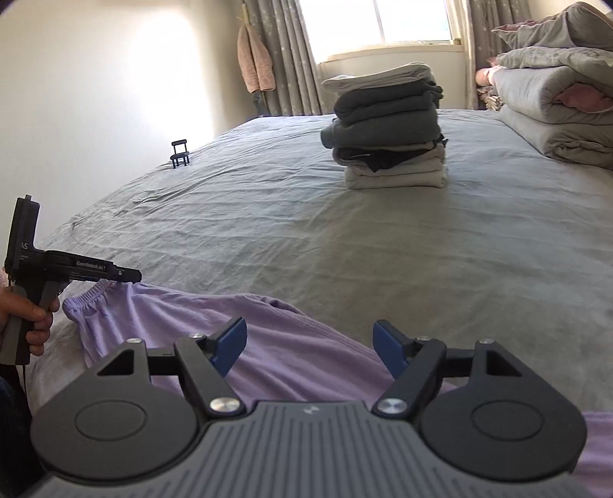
Operator: what's the real distance point (x=332, y=292) to point (x=402, y=144)
Round it.
Robot: 29 cm
Operator: Depth check: is point (x=424, y=203) in front of point (x=183, y=200) from the camera's point of view?
Robot: yes
Operator: I'd like the distance from the camera to point (x=160, y=226). Round it.
Robot: 51 cm
Operator: I wonder if point (x=261, y=134) is further away from the camera than point (x=332, y=292).
Robot: yes
Operator: Along the viewing direction, how far away is point (x=268, y=208)? Round it.
Robot: 46 cm
